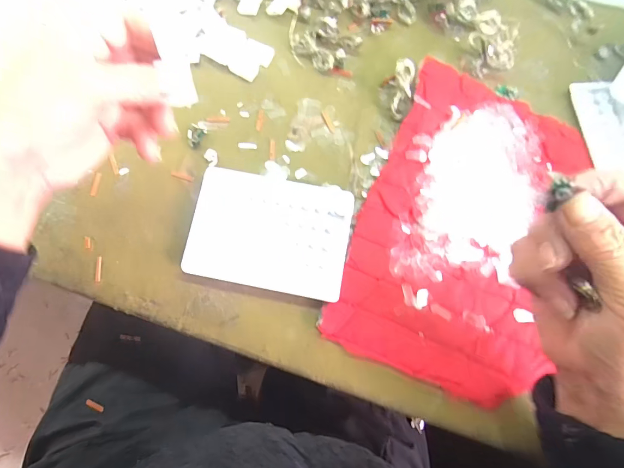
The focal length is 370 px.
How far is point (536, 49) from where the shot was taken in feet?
1.337

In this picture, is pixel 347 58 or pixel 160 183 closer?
pixel 160 183

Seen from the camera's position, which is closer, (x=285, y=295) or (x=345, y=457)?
(x=345, y=457)

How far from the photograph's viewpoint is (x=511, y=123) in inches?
14.56

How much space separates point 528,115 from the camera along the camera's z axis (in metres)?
0.375

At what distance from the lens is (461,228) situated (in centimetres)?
33.5

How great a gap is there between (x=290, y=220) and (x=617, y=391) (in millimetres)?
228

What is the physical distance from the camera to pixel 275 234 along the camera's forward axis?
1.053 ft

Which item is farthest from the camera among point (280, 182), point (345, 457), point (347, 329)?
point (280, 182)

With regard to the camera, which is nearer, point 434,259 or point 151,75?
point 151,75

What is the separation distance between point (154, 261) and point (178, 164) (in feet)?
0.300

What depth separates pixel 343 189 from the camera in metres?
0.339

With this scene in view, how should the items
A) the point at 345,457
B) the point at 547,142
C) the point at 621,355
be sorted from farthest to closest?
the point at 547,142
the point at 345,457
the point at 621,355

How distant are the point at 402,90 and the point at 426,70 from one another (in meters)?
0.035

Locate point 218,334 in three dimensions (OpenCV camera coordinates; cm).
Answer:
(-7.7, 8.2, 30.0)

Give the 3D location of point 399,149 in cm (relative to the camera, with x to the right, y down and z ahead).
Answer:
(7.8, -7.7, 34.9)

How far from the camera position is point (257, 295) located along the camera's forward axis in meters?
0.309

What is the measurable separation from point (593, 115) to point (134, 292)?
0.458 meters

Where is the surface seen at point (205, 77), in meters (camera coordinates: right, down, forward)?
(-0.104, -0.153, 0.357)

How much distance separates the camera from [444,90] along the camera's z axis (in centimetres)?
36.4

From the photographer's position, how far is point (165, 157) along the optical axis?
330 mm

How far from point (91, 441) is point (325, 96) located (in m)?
0.407

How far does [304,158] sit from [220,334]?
17.3cm
